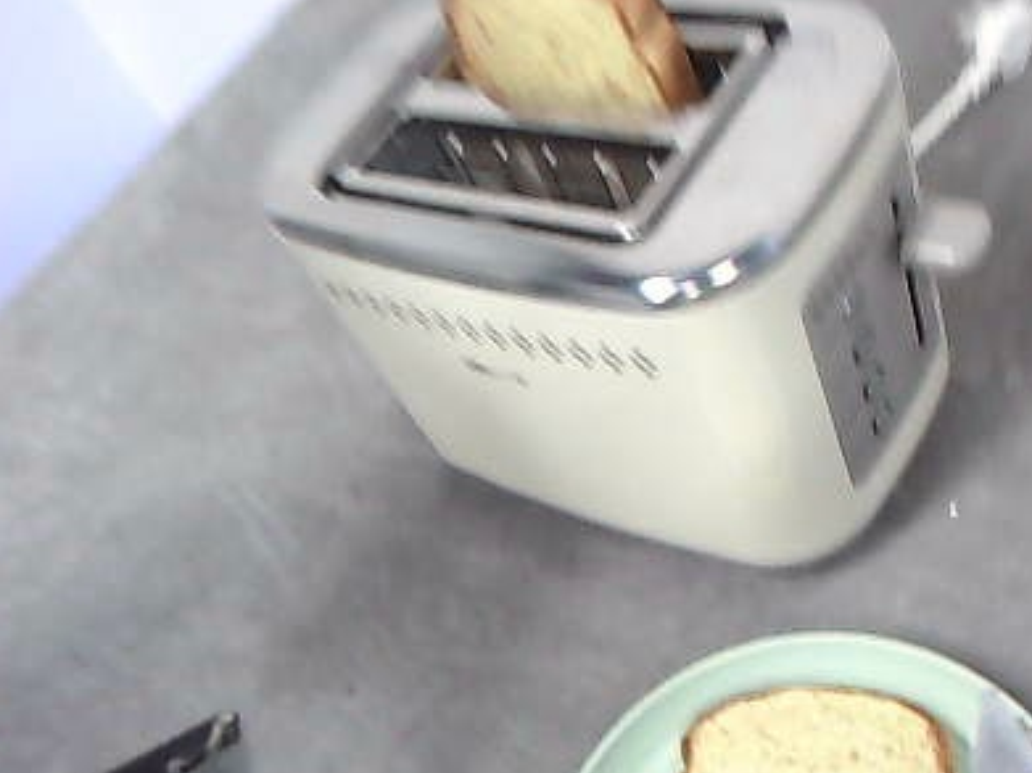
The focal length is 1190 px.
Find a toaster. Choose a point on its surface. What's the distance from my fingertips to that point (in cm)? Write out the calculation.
Where the fingertips would meet: pixel (621, 745), depth ≈ 13.4 cm
Toaster: pixel (669, 328), depth ≈ 39.7 cm
Forward = object depth - fingertip depth = 39.7 - 13.4 = 26.3 cm
Right of the fingertips ≈ 1.6 cm
Down from the fingertips ≈ -8.9 cm
Straight-line distance = √(forward² + right² + down²) = √(26.3² + 1.6² + (-8.9)²) = 27.8 cm
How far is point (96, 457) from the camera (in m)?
0.74
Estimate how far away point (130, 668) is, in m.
0.62
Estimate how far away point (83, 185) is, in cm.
160.8
